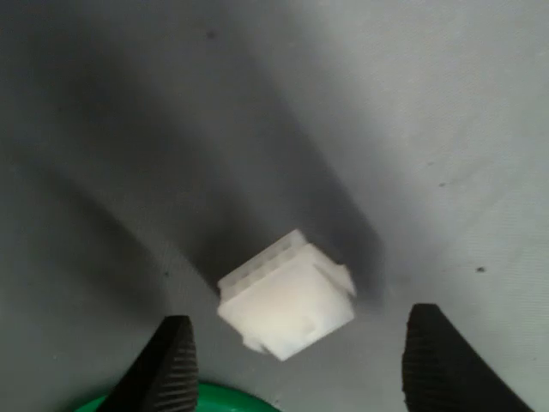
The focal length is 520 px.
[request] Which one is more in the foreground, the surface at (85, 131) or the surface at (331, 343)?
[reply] The surface at (85, 131).
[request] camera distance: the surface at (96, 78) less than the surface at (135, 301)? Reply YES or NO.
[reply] YES.
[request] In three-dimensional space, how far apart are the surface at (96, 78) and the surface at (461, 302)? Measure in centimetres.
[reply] Roughly 10.7 cm.
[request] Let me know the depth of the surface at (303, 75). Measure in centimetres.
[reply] Roughly 10.8 cm.
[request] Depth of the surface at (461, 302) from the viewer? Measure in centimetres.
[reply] Roughly 14.1 cm.
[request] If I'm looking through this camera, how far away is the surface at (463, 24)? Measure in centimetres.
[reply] Roughly 10.5 cm.
